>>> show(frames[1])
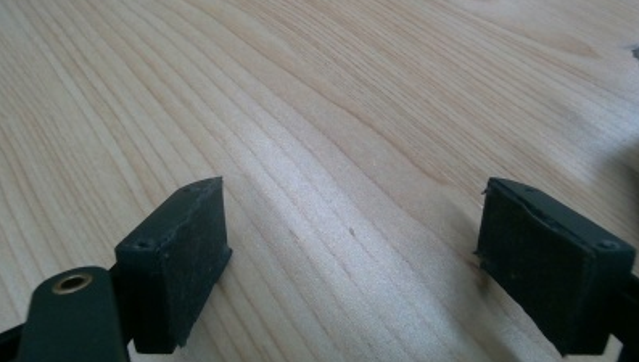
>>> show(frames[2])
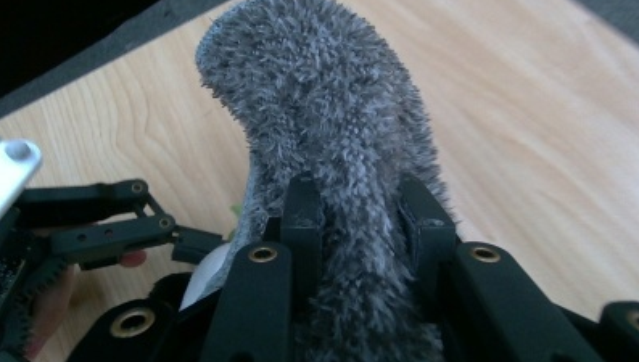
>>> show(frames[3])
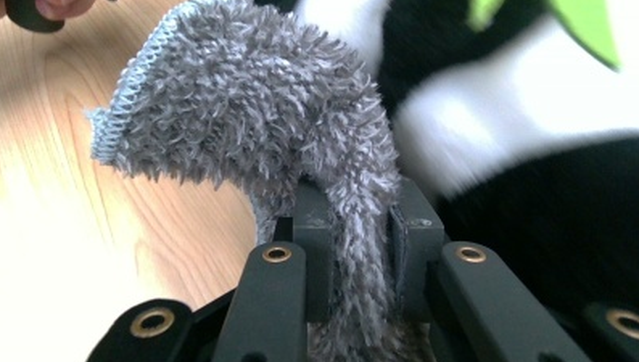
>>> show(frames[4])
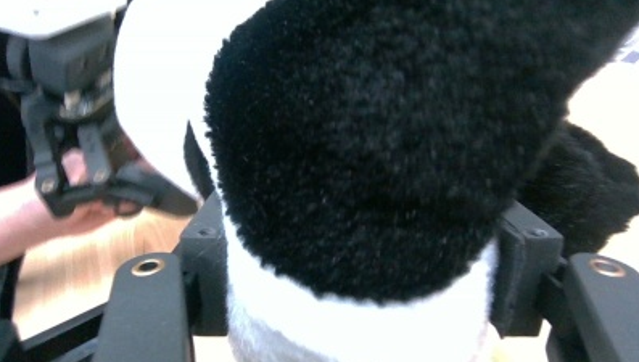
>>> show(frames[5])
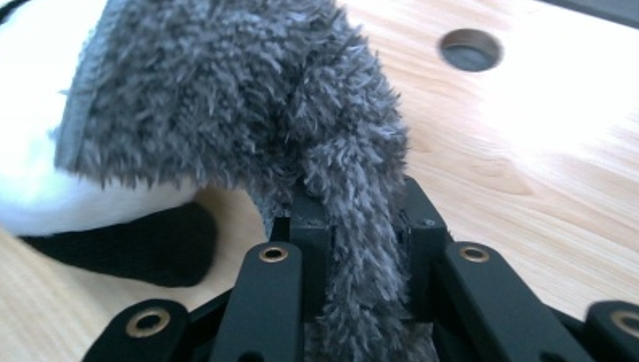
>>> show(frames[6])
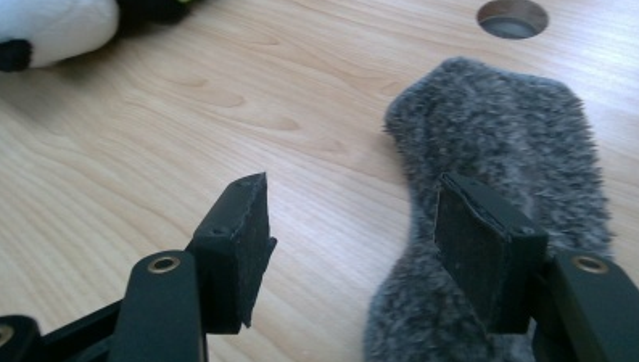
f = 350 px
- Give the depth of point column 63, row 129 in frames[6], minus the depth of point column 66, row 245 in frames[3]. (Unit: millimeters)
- 101 mm
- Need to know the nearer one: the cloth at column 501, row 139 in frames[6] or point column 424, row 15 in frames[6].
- the cloth at column 501, row 139 in frames[6]
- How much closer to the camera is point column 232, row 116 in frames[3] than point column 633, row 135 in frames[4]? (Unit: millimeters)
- 183 mm
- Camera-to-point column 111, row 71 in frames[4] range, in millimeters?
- approximately 229 mm
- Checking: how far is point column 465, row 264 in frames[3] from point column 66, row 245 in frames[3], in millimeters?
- approximately 182 mm
